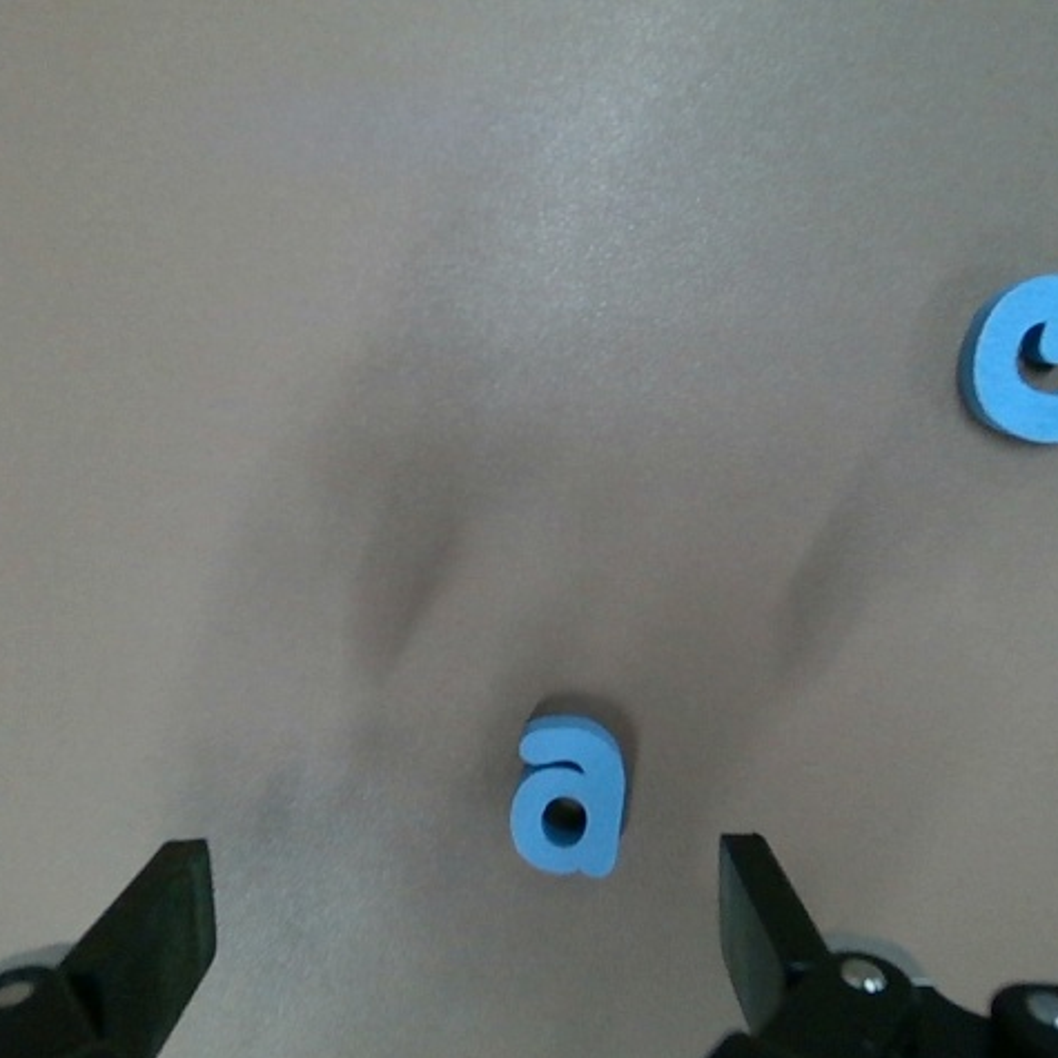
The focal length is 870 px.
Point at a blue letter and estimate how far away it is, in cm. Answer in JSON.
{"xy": [566, 816], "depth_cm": 19.3}
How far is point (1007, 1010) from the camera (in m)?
0.096
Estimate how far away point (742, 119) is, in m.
0.167
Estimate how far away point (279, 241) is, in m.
0.176
